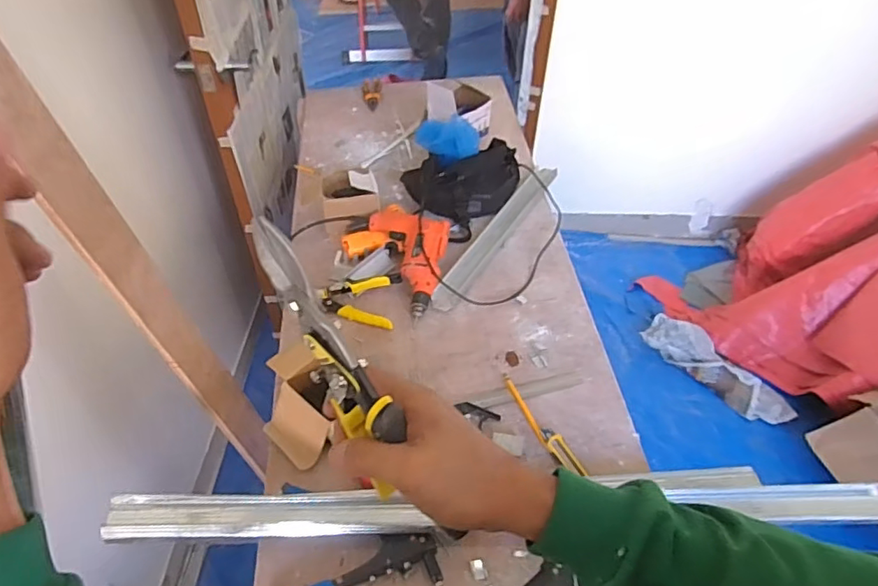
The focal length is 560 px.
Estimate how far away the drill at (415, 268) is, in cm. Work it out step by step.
Opposite edges: (374, 213), (423, 314)
Physical size ≈ 23.5 cm
Apparent size = √((423 - 374)² + (314 - 213)²) = 112 px
Distance from the camera = focal length · physical size / apparent size = 560 · 23.5 / 112 = 117.5 cm
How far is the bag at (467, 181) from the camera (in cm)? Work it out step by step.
Opposite edges: (407, 194), (519, 163)
Physical size ≈ 26.8 cm
Apparent size = √((519 - 407)² + (194 - 163)²) = 116 px
Distance from the camera = focal length · physical size / apparent size = 560 · 26.8 / 116 = 129.4 cm
